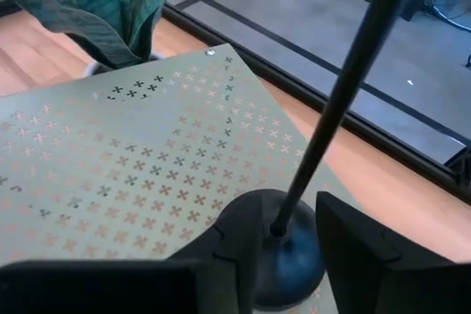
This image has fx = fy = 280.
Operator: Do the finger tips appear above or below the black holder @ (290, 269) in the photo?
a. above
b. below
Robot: a
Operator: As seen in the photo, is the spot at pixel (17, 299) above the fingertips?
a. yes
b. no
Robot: b
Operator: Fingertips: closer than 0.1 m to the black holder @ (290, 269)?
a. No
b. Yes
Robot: b
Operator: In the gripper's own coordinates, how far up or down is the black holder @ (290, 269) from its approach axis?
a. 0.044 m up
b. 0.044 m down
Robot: b
